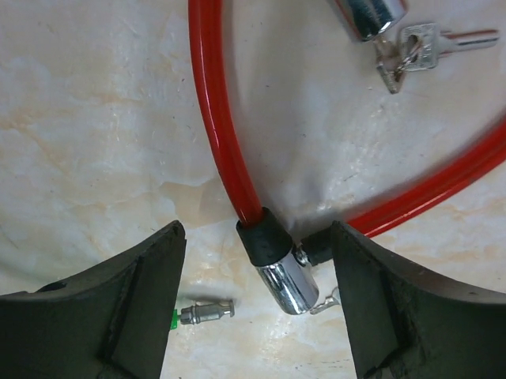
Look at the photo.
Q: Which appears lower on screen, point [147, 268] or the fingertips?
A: point [147, 268]
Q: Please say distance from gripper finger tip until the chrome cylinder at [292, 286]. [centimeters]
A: 3.8 centimetres
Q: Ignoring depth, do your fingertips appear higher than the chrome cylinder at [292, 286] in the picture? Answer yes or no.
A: yes
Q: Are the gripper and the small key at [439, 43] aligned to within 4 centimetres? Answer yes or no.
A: no
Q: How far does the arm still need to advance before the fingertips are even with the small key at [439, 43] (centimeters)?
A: 5.0 centimetres
